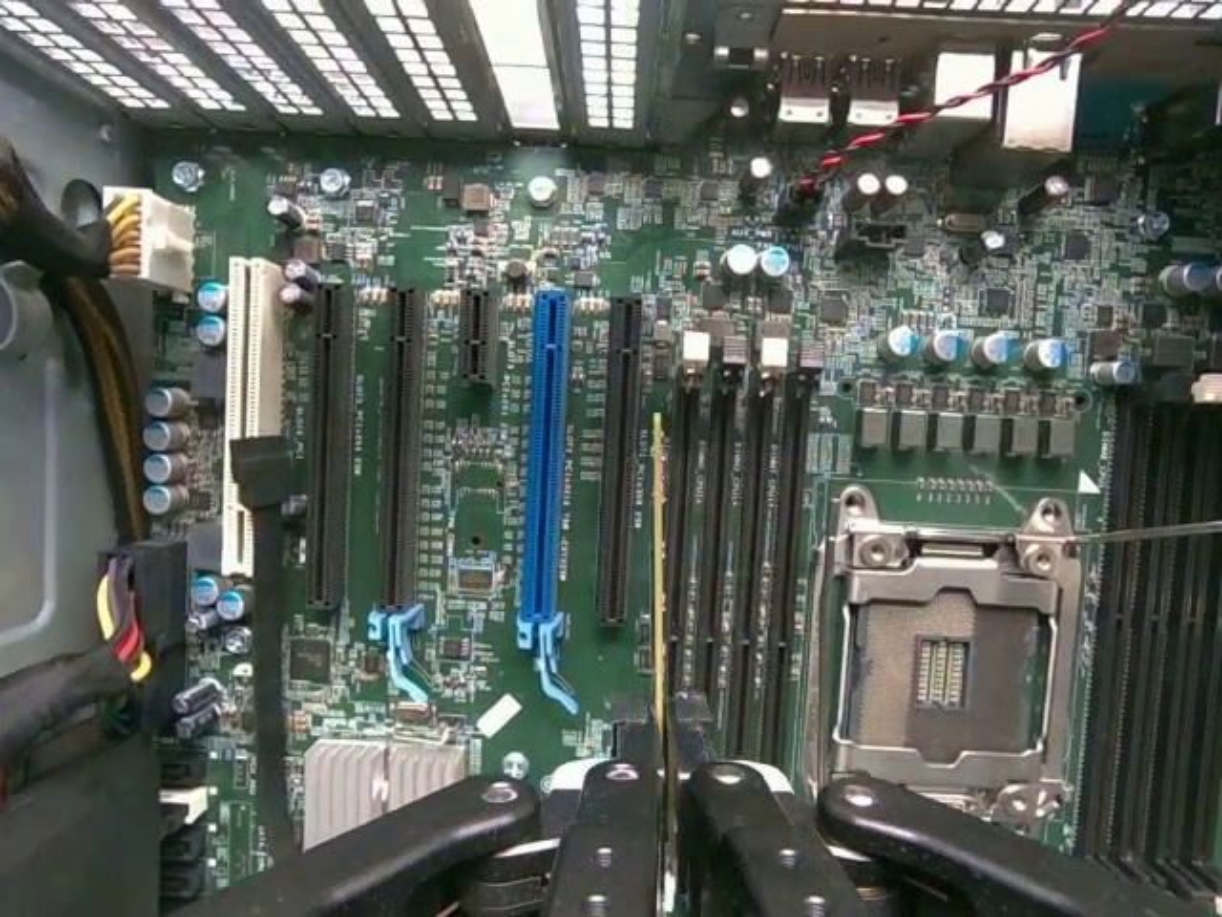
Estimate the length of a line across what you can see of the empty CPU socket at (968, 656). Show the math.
Real size: about 6.8 cm
Opposite edges: (839, 646), (1071, 664)
Apparent size = sqrt((1071 - 839)^2 + (664 - 646)^2) = 233 px
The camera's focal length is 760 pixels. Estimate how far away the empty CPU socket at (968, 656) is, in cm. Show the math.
Depth = focal length * real size / apparent size = 760 * 6.8 / 233 = 22.2 cm
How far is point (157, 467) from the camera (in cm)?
20.8
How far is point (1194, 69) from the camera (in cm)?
18.5
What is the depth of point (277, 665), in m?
0.213
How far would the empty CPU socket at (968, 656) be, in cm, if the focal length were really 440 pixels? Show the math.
Depth = focal length * real size / apparent size = 440 * 6.8 / 233 = 12.8 cm
